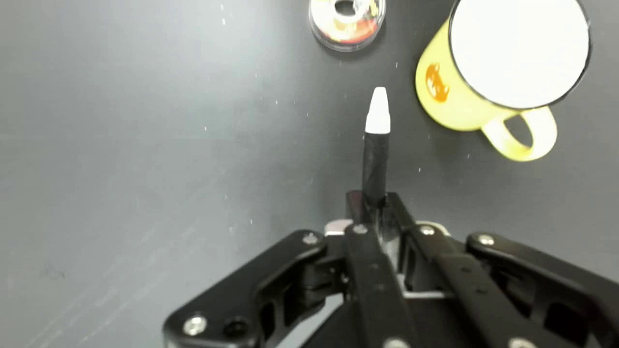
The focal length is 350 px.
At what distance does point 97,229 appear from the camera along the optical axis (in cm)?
29.4

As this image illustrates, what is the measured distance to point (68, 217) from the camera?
293 mm

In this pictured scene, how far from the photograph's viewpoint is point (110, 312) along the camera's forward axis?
289mm

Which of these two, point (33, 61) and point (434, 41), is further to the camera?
point (33, 61)

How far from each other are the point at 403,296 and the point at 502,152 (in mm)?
241

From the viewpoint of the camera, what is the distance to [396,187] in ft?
1.010

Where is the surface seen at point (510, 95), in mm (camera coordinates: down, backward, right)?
(-52, -230, 129)

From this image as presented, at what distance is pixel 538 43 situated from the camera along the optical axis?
23.2 cm

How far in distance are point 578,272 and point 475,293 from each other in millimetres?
40

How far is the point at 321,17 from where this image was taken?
302 mm

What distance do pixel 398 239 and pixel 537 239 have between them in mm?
237

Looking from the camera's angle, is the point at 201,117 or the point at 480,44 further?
the point at 201,117

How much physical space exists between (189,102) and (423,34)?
21.6cm

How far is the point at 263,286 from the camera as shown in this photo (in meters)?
0.097

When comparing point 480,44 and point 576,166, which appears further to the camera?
point 576,166

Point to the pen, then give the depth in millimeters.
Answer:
(376, 159), 164 millimeters

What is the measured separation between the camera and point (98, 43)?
306 mm

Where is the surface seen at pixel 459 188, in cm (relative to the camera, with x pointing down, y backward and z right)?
(1.1, -31.0, 12.9)
